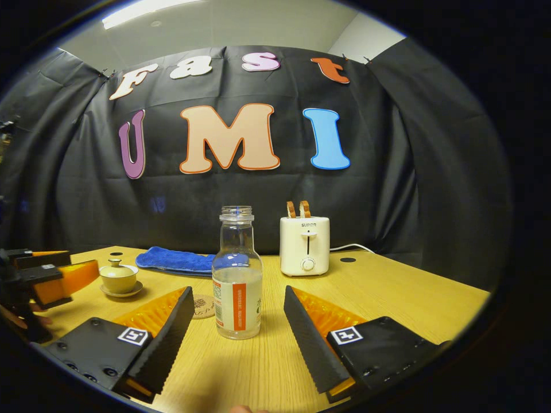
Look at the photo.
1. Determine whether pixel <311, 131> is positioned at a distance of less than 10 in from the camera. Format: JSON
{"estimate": false}
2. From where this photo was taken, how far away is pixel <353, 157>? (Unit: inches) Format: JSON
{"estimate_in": 25.7}
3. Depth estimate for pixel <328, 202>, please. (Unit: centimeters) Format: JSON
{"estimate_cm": 65.4}
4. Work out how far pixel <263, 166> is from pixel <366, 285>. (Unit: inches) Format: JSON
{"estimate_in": 21.3}
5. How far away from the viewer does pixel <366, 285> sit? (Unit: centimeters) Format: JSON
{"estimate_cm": 34.6}
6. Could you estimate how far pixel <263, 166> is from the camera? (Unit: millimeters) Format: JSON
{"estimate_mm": 609}
